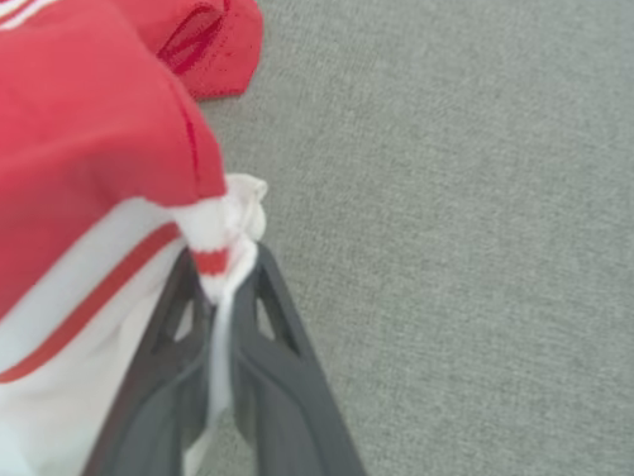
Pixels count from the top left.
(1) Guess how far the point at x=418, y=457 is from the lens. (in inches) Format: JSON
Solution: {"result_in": 7.5}
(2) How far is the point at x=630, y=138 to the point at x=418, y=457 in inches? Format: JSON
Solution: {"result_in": 5.8}
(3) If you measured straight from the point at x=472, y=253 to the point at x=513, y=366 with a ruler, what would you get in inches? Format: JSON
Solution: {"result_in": 1.5}
